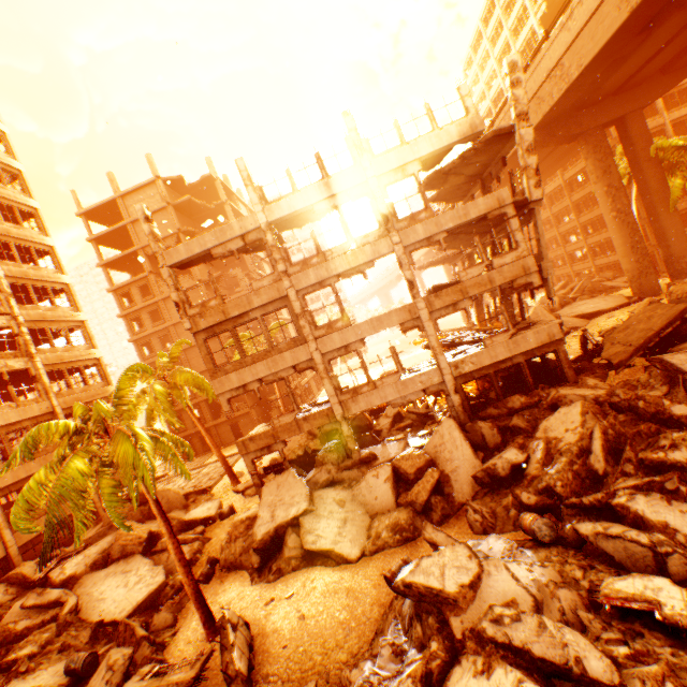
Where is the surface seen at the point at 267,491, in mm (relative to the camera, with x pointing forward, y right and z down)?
(14430, -3179, 6200)

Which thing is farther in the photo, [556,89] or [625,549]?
[556,89]

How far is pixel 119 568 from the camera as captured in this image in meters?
15.0

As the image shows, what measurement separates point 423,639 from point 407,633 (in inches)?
27.7

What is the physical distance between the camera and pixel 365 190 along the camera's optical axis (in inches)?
581

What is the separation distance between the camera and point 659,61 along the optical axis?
22.2 metres

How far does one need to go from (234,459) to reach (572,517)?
1030 inches

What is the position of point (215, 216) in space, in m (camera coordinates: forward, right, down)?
(45.19, -16.87, -16.73)

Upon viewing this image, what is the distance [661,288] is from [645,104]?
1373 centimetres

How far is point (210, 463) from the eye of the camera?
1237 inches

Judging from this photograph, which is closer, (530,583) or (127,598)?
(530,583)

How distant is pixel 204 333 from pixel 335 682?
42.4 ft

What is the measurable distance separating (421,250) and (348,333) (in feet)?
194

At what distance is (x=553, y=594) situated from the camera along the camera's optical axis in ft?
20.8

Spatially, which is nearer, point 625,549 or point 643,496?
point 625,549

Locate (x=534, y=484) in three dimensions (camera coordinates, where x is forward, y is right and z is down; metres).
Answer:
(9.93, 5.51, 4.08)

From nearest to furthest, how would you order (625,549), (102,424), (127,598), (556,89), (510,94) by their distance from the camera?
1. (625,549)
2. (102,424)
3. (127,598)
4. (510,94)
5. (556,89)

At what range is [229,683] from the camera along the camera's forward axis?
784 cm

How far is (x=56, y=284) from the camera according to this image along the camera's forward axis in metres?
25.0

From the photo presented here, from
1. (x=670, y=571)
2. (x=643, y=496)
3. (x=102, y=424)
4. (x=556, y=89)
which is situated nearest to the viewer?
(x=670, y=571)

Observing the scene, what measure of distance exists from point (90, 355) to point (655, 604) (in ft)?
102

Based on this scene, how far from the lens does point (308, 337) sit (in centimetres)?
1519

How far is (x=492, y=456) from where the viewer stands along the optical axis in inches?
503
